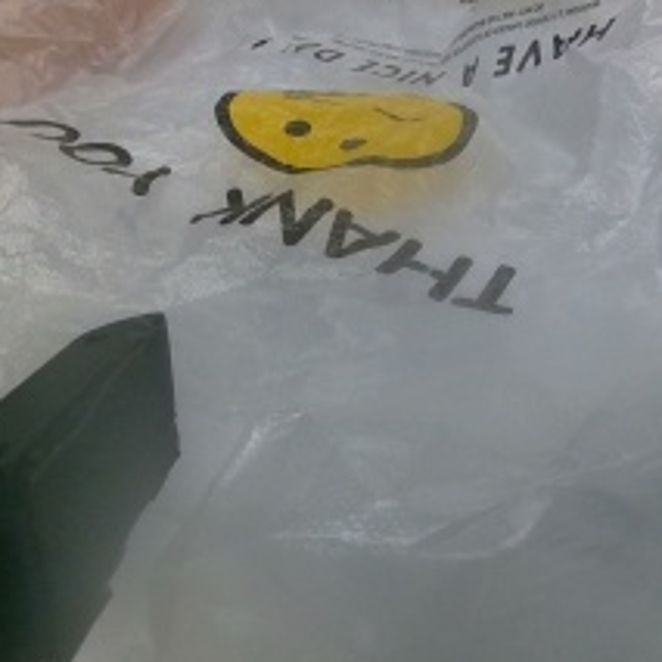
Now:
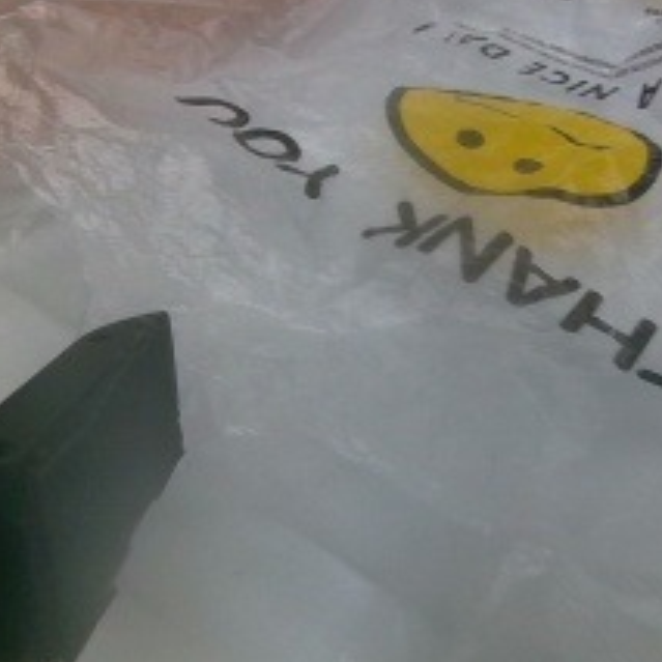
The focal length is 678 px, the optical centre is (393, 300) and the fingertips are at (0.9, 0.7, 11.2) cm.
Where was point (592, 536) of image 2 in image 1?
[412, 447]
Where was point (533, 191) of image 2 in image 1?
[352, 162]
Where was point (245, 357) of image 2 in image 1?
[61, 336]
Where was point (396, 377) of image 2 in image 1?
[215, 335]
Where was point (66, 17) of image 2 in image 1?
out of view
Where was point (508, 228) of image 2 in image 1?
[328, 196]
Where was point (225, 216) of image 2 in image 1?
[43, 215]
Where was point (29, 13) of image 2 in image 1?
out of view
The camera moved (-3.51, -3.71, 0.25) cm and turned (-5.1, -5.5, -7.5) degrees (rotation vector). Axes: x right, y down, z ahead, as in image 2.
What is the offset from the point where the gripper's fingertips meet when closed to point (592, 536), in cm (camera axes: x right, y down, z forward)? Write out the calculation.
Same point in image 1: (412, 447)
Lens distortion: small
With the camera's turn undone = (412, 447) rotated by (5.1, 5.5, 7.5) degrees = (461, 391)
Parallax in y = 391 - 536 = -145 px
Pixels from centre = 391 - 300 = 91 px
Depth = (focal length × move down - pixels from centre × move ahead) / parallax = (678 × (-3.71) - 91 × 0.25) / (-145) = (-2515.38 - 22.75) / (-145) = -2538.13 / (-145) = 17.5 cm
Right of the camera = (x - centre x) × depth / focal length = (592 - 393) × 17.5 / 678 = 5.1 cm
Down from the camera = (y - centre y) × depth / focal length = (536 - 300) × 17.5 / 678 = 6.1 cm
Offset = (right, down, depth) - fingertips = (5.1, 6.1, 17.5) - (0.9, 0.7, 11.2) = (4.2, 5.4, 6.3) cm
Between the fingers? no
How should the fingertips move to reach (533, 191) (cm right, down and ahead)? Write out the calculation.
Same point in image 1: (352, 162)
Lens distortion: small
With the camera's turn undone = (352, 162) rotated by (5.1, 5.5, 7.5) degrees = (440, 98)
Parallax in x = 440 - 533 = -93 px
Pixels from centre = 440 - 393 = 47 px
Depth = (focal length × move right - pixels from centre × move ahead) / parallax = (678 × (-3.51) - 47 × 0.25) / (-93) = (-2379.78 - 11.75) / (-93) = -2391.53 / (-93) = 25.7 cm
Right of the camera = (x - centre x) × depth / focal length = (533 - 393) × 25.7 / 678 = 5.3 cm
Down from the camera = (y - centre y) × depth / focal length = (191 - 300) × 25.7 / 678 = -4.1 cm
Offset = (right, down, depth) - fingertips = (5.3, -4.1, 25.7) - (0.9, 0.7, 11.2) = (4.4, -4.8, 14.5) cm
Between the fingers? no
